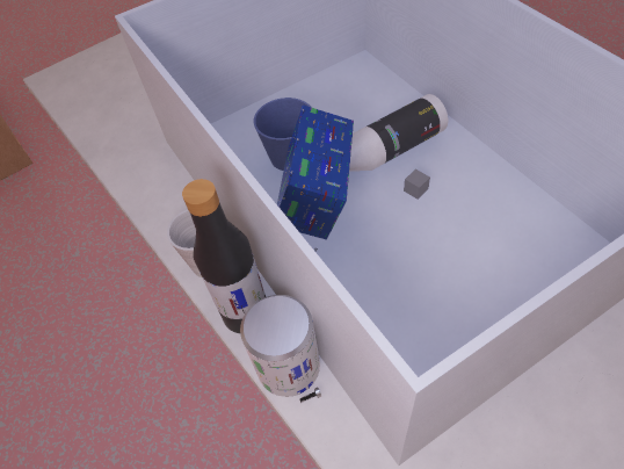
> In this picture, how far from the camera is point 329,401?
58.1 centimeters.
> am i right that the box at 317,172 is further from camera than the bottle at 397,132
Write 1 for yes and 0 for no.
0
> For the block at 416,184 and point 130,247, whose distance to the camera is larger?
Point 130,247.
> what is distance between the block at 416,184 and the bottle at 397,132
8.1 centimeters.
> What is the true 3D distance from point 33,38 to the box at 317,172?
229.4 centimeters.
> Ranking point 267,128 and point 329,332 by distance from the camera, which comes out farther?
Point 267,128.
> Point 284,308 — depth?
53.1 centimeters.
> How distant is point 284,308 from point 153,164?
41.4 centimeters.
